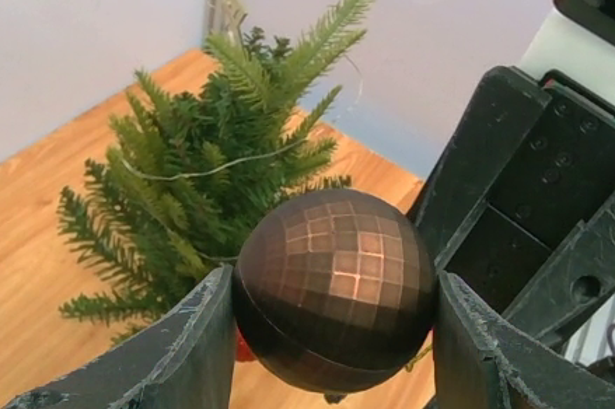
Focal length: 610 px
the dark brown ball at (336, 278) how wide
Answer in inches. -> About 1.8 in.
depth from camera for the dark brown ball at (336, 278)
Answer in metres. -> About 0.124 m.
